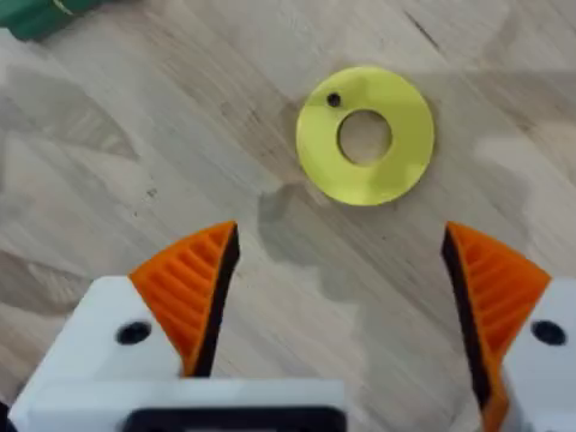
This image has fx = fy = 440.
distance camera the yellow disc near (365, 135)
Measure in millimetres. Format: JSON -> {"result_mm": 290}
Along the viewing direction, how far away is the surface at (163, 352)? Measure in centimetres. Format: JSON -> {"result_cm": 14.1}
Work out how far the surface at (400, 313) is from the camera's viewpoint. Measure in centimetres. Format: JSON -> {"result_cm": 32.4}
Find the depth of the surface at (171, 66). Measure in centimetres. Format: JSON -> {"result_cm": 30.4}
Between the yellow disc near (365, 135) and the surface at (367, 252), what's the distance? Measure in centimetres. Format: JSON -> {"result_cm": 8.5}
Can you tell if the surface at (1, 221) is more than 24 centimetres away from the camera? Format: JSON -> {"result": true}
